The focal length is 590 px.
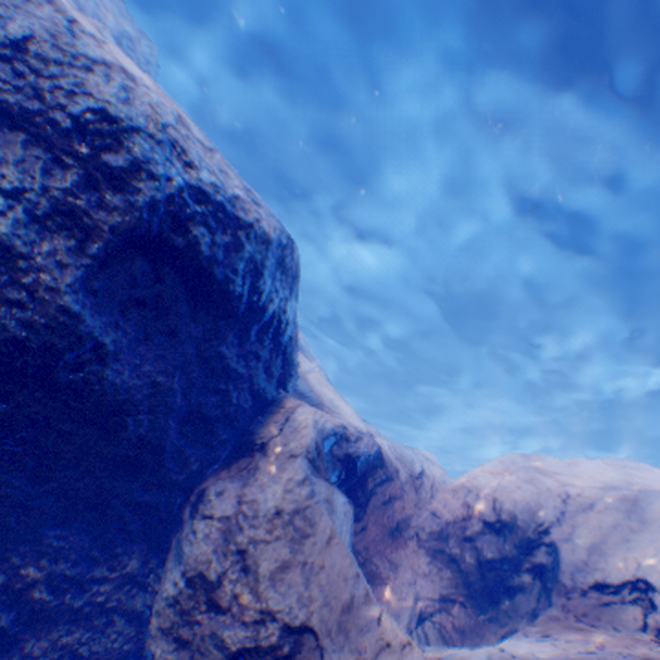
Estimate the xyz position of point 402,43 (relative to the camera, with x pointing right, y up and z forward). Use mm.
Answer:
(1256, 4552, 10147)

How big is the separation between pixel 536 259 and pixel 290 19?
22.9 feet

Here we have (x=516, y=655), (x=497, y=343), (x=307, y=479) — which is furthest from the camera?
(x=497, y=343)

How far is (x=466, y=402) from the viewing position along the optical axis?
21.3 metres

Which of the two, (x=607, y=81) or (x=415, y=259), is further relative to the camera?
(x=415, y=259)

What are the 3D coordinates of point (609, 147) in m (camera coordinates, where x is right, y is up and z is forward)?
(4.98, 3.18, 10.35)

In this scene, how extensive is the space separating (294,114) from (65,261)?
9238 mm

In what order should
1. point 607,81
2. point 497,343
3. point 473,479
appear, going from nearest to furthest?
point 473,479
point 607,81
point 497,343

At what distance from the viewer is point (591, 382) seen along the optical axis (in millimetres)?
17319

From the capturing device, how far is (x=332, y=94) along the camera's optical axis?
1150 centimetres

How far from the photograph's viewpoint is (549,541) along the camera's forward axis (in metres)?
5.33

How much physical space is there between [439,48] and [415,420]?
16.8 meters

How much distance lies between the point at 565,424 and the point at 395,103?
14.0 metres

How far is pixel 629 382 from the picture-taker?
1663 centimetres

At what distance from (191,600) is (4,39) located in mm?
3686

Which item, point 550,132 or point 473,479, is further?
point 550,132

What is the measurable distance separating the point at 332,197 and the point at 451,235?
2.84m

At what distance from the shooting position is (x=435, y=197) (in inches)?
505

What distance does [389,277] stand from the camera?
1593cm

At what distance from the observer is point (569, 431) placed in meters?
20.9

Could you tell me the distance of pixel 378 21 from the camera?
999cm

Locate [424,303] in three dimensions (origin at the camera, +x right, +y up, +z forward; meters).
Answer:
(2.72, 0.67, 16.47)

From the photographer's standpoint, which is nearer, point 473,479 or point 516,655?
point 516,655
